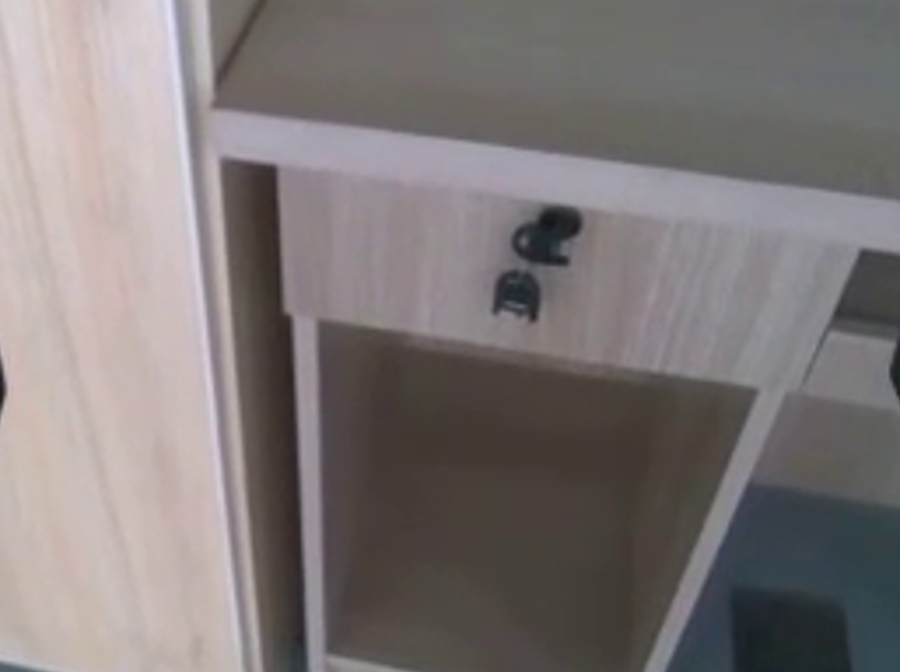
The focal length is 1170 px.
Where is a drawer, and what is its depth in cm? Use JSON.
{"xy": [691, 299], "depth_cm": 59.6}
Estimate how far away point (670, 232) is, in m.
0.57
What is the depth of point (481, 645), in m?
0.99
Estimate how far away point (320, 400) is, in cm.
73.9
